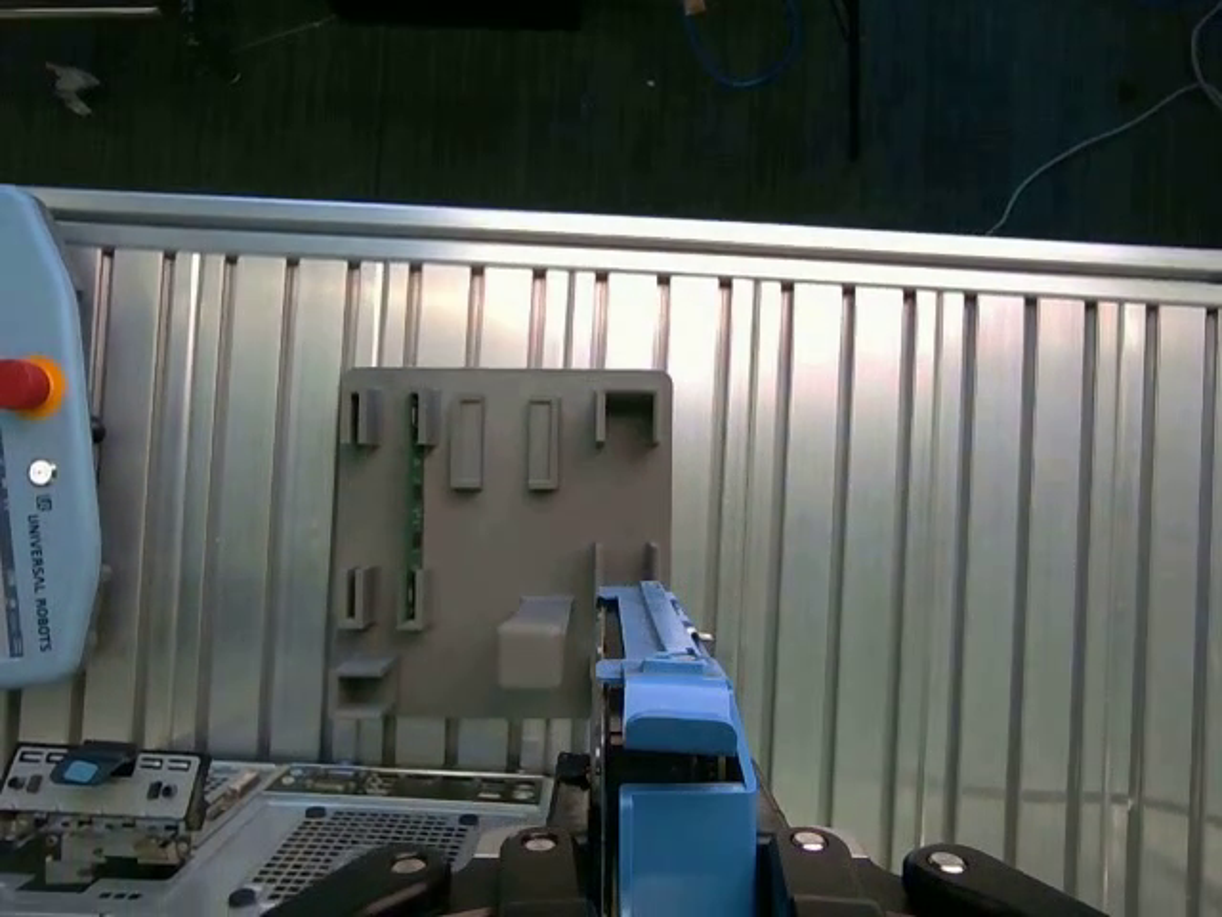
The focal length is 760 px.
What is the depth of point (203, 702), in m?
0.47
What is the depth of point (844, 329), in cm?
48.6
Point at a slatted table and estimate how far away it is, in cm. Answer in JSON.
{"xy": [955, 537], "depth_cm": 48.2}
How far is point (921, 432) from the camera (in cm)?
48.4
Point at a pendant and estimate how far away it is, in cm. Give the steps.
Pixel: (29, 518)
Edges: (51, 226), (51, 681)
Size in pixels = 681 - 226 = 455 px
Physical size ≈ 26.7 cm
Distance from the camera = focal length × physical size / size in pixels = 760 × 26.7 / 455 = 44.6 cm
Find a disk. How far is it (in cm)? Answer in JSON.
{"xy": [659, 669], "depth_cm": 13.0}
